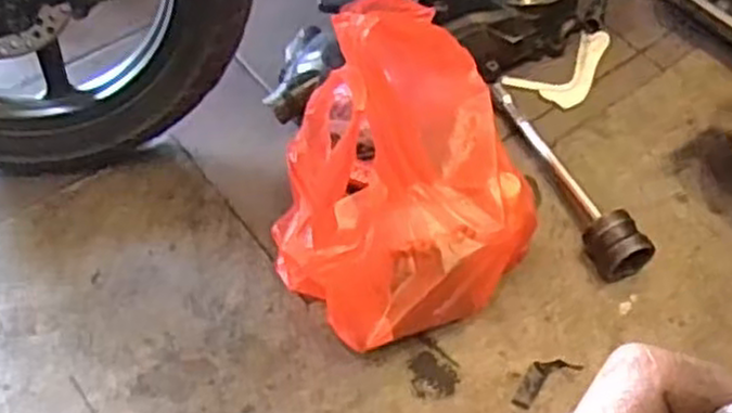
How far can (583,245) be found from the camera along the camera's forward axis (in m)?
0.833

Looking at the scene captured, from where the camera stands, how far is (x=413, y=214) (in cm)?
73.5

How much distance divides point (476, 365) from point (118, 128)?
0.439 meters

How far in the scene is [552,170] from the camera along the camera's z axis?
0.887 meters

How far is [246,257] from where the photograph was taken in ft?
2.703

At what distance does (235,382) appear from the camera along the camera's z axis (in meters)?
0.753

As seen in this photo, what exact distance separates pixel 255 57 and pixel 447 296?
0.425m

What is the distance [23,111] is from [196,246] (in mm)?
230

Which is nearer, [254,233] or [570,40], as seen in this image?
[254,233]

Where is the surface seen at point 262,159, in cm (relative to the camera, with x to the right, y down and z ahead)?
(-11.4, -5.2, 89.9)

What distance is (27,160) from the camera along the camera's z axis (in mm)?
867

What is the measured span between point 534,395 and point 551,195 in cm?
23.1

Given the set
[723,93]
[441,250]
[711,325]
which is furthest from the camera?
[723,93]

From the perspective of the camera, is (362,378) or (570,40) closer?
(362,378)

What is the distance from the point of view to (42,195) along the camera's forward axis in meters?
0.861

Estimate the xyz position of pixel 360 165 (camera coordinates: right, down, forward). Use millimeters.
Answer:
(-5, -36, 705)

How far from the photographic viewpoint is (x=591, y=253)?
2.668 ft

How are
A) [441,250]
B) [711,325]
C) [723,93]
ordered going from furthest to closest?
[723,93]
[711,325]
[441,250]

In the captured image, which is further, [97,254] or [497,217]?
[97,254]

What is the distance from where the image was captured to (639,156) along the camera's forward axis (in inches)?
35.93

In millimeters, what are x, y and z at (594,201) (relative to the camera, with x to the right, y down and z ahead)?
(244, -6, 868)

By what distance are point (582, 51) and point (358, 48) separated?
45.7cm

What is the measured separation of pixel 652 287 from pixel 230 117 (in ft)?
1.619
